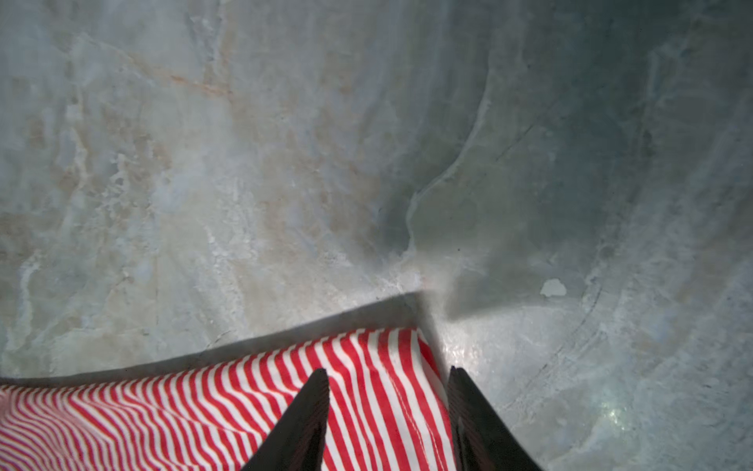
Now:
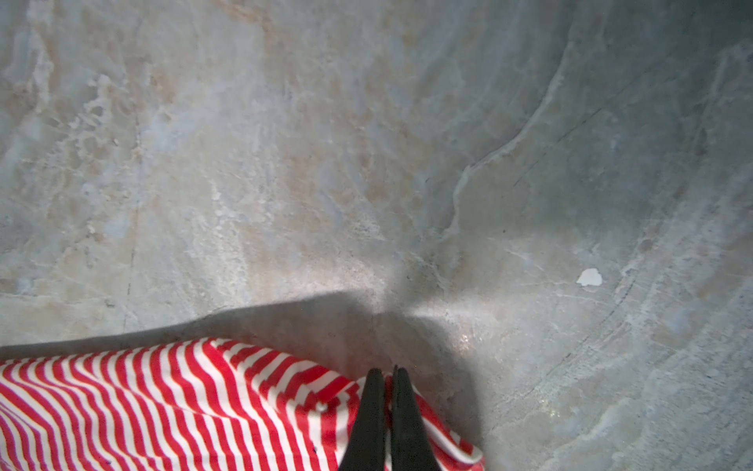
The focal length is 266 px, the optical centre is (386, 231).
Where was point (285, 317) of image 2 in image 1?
[278, 338]
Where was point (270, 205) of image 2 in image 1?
[253, 243]
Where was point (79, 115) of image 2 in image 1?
[107, 186]
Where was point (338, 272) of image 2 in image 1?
[316, 296]
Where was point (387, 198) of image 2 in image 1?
[348, 228]
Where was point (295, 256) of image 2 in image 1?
[279, 285]
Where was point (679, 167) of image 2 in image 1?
[627, 171]
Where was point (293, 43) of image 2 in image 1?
[253, 108]
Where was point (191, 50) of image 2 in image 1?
[178, 125]
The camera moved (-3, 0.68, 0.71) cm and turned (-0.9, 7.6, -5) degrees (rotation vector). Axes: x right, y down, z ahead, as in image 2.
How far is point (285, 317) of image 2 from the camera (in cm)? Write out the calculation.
Same point in image 1: (278, 338)
Lens distortion: small
Corrected for the turn = (278, 338) rotated by (0.9, -7.6, 5) degrees = (226, 328)
Disparity in x = 226 - 285 = -59 px
Pixels from centre = 226 - 386 = -160 px
Depth = (focal length · move right - pixels from centre · move ahead) / disparity = (266 · (-3) - (-160) · 0.71) / (-59) = (-798 - (-113.6)) / (-59) = -684.4 / (-59) = 11.6 cm
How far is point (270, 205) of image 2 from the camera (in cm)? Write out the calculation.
Same point in image 1: (253, 243)
Lens distortion: small
Corrected for the turn = (253, 243) rotated by (0.9, -7.6, 5) degrees = (205, 225)
Disparity in x = 205 - 270 = -65 px
Pixels from centre = 205 - 386 = -181 px
Depth = (focal length · move right - pixels from centre · move ahead) / disparity = (266 · (-3) - (-181) · 0.71) / (-65) = (-798 - (-128.51)) / (-65) = -669.49 / (-65) = 10.3 cm
